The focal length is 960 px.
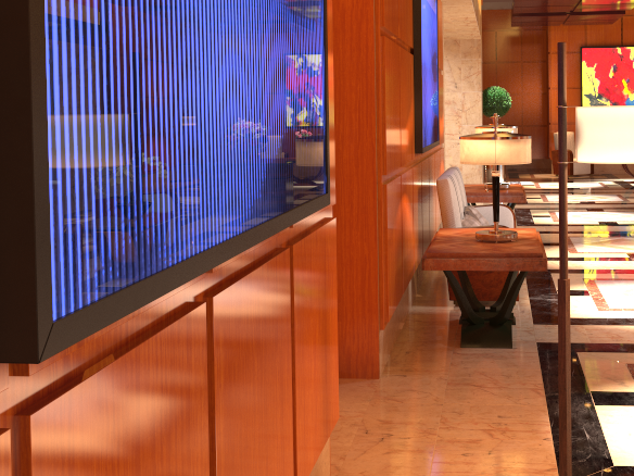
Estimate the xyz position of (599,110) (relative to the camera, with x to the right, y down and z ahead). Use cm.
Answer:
(95, -43, 315)

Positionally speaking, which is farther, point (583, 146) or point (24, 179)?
point (583, 146)

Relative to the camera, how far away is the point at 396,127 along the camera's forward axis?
568 cm

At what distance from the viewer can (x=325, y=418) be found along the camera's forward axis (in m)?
3.38

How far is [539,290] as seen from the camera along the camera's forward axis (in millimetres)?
7619

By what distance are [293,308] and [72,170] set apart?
165 cm

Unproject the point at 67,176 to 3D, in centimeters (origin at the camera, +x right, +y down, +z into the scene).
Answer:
(-32, -8, 126)

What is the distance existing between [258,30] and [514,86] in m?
22.2

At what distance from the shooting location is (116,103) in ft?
4.61

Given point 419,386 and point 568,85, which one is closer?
point 419,386

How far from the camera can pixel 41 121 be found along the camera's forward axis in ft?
3.83

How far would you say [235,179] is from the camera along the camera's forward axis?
2.03 metres

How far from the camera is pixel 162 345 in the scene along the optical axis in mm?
1769

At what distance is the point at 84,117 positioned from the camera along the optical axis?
1299 mm

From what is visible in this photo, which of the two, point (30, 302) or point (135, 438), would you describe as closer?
point (30, 302)

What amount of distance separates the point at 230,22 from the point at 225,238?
447 millimetres

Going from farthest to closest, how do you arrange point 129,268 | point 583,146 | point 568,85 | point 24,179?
point 568,85 → point 583,146 → point 129,268 → point 24,179

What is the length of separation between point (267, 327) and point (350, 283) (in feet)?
8.81

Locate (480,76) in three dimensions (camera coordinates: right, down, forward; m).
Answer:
(2.93, -2.88, 16.93)

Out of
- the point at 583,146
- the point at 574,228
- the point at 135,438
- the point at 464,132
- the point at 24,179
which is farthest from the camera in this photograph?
the point at 464,132

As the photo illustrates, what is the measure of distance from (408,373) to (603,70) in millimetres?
17256

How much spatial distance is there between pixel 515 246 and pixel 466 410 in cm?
148

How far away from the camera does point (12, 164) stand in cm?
115
